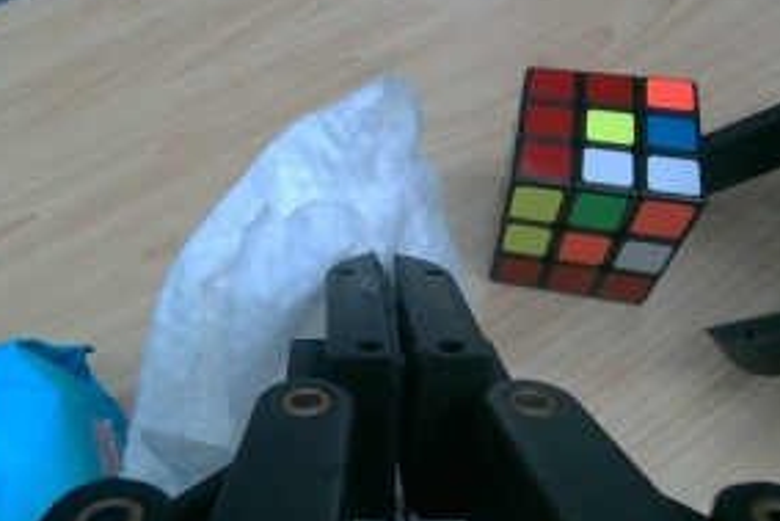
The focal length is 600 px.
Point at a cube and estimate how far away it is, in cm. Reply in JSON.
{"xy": [604, 194], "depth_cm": 17.9}
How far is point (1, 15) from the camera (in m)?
0.37
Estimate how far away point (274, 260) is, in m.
0.12
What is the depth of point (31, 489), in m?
0.14
